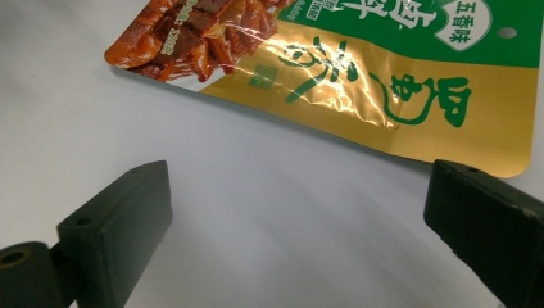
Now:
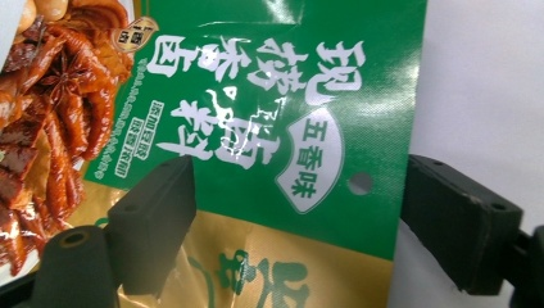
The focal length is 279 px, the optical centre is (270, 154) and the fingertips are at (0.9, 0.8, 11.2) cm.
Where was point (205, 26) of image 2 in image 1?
out of view
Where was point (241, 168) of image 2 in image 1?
[406, 27]
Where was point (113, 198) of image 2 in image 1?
[305, 31]
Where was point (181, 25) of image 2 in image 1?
out of view
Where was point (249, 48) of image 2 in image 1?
out of view
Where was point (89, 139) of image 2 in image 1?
out of view
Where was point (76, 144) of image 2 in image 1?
out of view
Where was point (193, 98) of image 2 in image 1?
out of view
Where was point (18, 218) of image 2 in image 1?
[207, 44]
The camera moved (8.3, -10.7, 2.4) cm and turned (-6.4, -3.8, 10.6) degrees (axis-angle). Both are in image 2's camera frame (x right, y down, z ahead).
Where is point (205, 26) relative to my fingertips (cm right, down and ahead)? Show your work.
In image 1: out of view, so can't triangulate
Depth: about 13.7 cm
Right of the camera = (x - centre x) * depth / focal length = (205 - 270) * 13.7 / 279 = -3.2 cm
Down from the camera = (y - centre y) * depth / focal length = (26 - 154) * 13.7 / 279 = -6.3 cm
From the fingertips = (right, down, depth) - fingertips = (-3.2, -6.3, 13.7) - (0.9, 0.8, 11.2) = (-4.1, -7.1, 2.5) cm
Is that point where the fingertips would close? no
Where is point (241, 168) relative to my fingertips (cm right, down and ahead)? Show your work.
In image 1: (406, 27)
Lens distortion: small
Corrected for the turn = (406, 27) rotated by (6.4, 3.8, -10.6) degrees = (408, -46)
Disparity in y = -46 - 168 = -214 px
Pixels from centre = -46 - 154 = -200 px
Depth = (focal length * move down - pixels from centre * move ahead) / disparity = (279 * (-10.7) - (-200) * 2.4) / (-214) = (-2985.3 - (-480)) / (-214) = -2505.3 / (-214) = 11.7 cm
Right of the camera = (x - centre x) * depth / focal length = (241 - 270) * 11.7 / 279 = -1.2 cm
Down from the camera = (y - centre y) * depth / focal length = (168 - 154) * 11.7 / 279 = 0.6 cm
From the fingertips = (right, down, depth) - fingertips = (-1.2, 0.6, 11.7) - (0.9, 0.8, 11.2) = (-2.1, -0.2, 0.5) cm
Is that point where the fingertips would close? maybe
